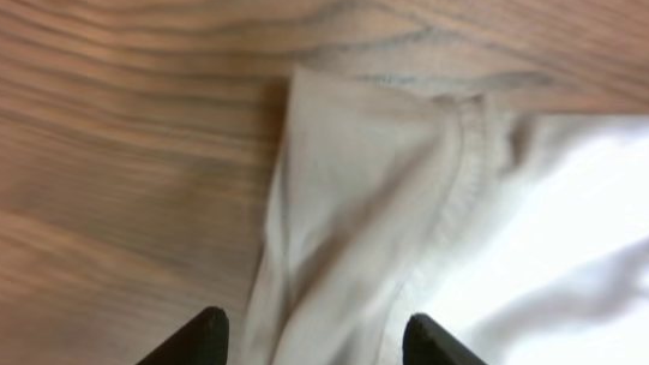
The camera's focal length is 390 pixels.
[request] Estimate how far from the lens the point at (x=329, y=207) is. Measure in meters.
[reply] That's 0.159 m.
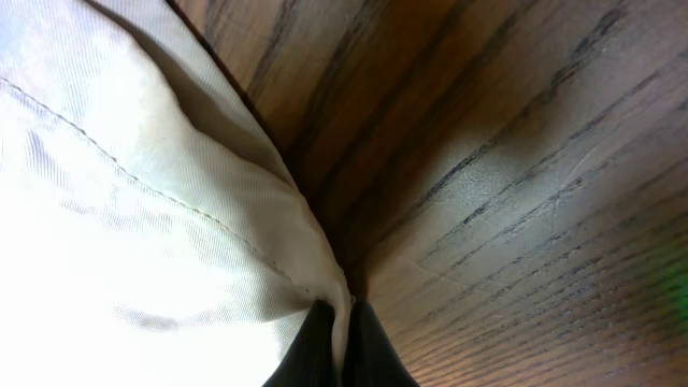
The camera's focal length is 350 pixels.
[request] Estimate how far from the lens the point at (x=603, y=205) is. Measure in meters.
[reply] That's 0.067 m.
